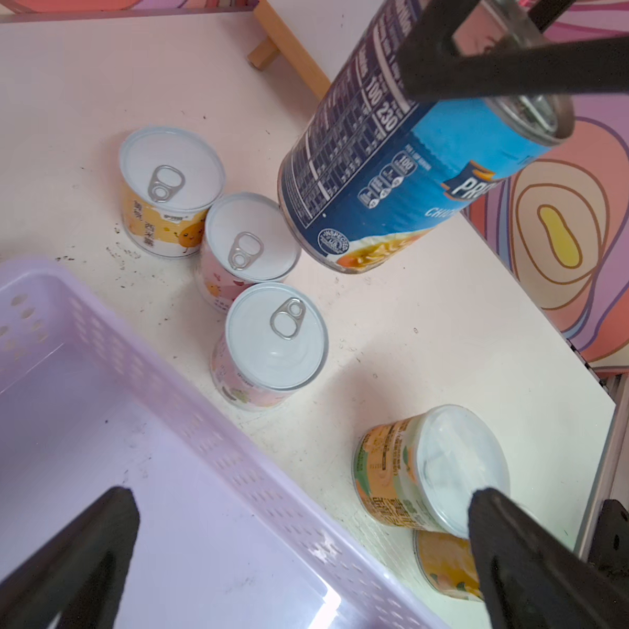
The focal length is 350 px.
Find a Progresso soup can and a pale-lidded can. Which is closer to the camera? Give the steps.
Progresso soup can: pixel (389, 162), depth ≈ 14.4 cm
Pale-lidded can: pixel (172, 166), depth ≈ 26.0 cm
Compare the depths: 14.4 < 26.0
Closer: Progresso soup can
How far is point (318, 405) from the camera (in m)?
0.297
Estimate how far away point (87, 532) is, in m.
0.079
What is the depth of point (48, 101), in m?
0.309
